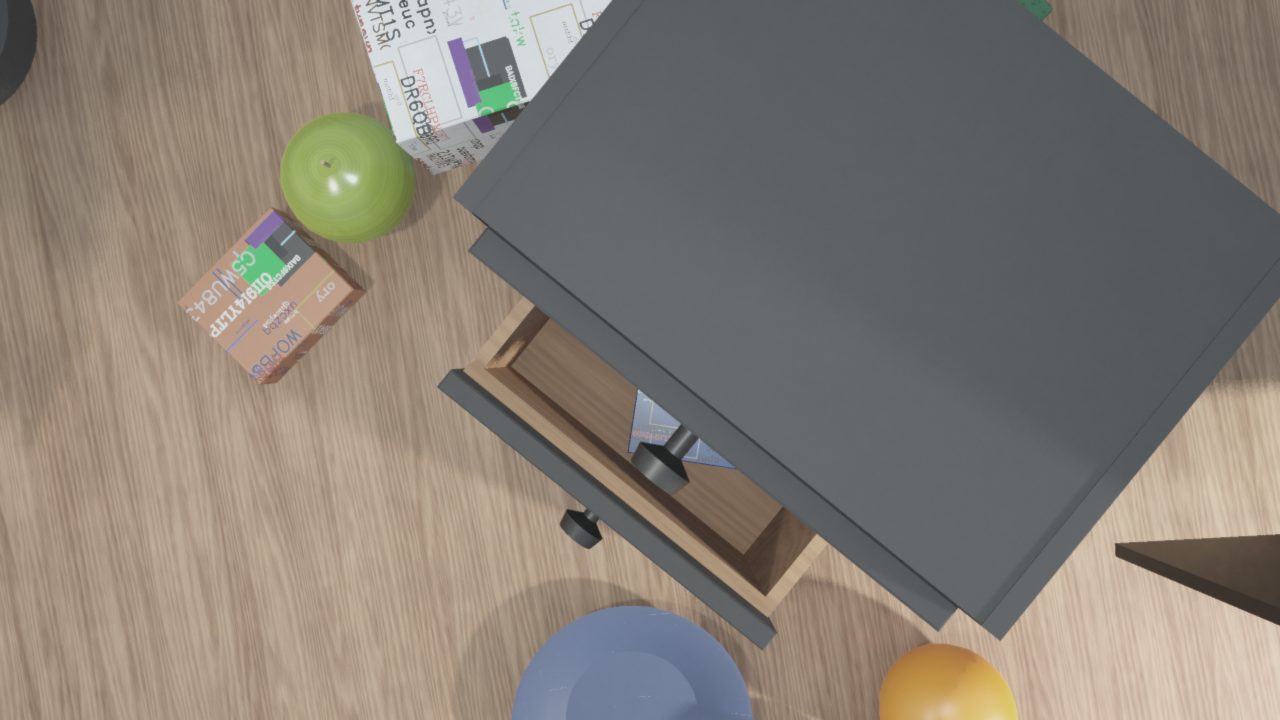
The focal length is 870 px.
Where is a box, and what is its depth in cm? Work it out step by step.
Pixel: (271, 297)
Opposite edges: (221, 346), (321, 247)
Size in pixels = sqrt((321 - 221)^2 + (346 - 247)^2) = 141 px
True size: about 9.1 cm
Distance = focal length * true size / size in pixels = 870 * 9.1 / 141 = 56.1 cm
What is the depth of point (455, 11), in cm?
50.1
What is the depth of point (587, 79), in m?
0.303
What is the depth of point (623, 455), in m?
0.580
